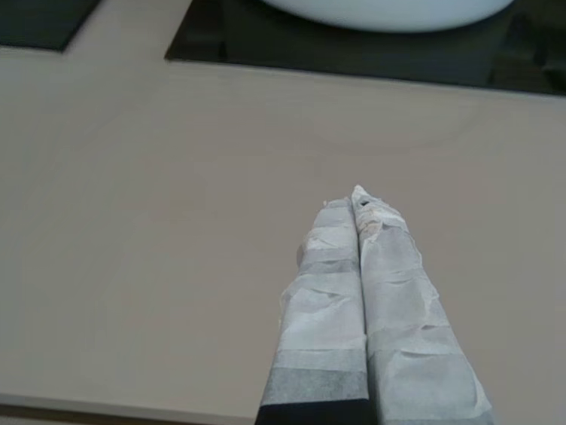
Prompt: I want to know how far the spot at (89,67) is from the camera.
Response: That's 0.387 m.

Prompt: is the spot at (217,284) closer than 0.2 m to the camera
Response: No

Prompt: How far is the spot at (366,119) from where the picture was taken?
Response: The camera is 0.348 m from the spot at (366,119).

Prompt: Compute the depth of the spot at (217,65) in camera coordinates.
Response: Its depth is about 0.386 m.

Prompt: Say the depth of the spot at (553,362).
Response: The camera is 0.236 m from the spot at (553,362).

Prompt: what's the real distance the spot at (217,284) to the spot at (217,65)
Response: Straight line: 0.193 m.

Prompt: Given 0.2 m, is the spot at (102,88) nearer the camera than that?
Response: No

